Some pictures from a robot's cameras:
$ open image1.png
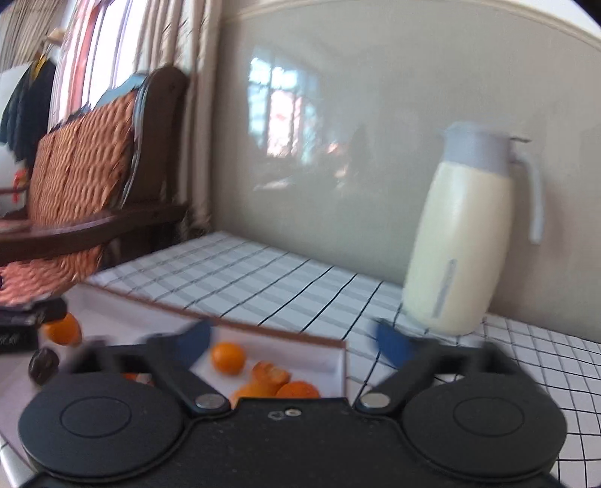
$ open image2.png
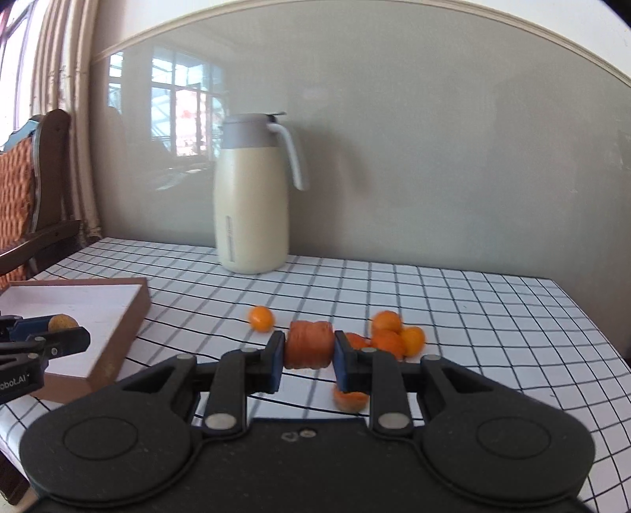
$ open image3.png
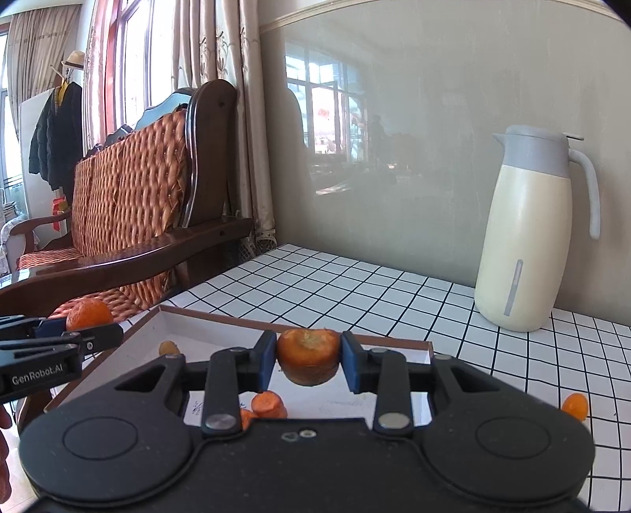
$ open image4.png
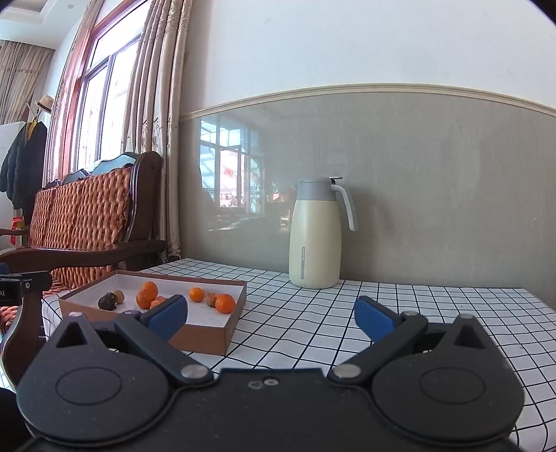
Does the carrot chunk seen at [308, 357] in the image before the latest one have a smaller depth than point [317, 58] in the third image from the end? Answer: yes
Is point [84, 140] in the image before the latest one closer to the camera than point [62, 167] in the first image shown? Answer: no
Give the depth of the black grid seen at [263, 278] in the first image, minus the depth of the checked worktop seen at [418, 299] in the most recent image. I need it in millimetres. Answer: -71
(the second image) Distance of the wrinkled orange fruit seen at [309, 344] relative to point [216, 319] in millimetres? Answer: 288
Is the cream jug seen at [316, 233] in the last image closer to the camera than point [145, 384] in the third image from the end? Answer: no
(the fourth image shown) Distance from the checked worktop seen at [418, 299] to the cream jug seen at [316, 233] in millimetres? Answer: 292
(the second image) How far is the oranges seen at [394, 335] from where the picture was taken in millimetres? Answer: 300
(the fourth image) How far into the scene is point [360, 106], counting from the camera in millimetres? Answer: 659
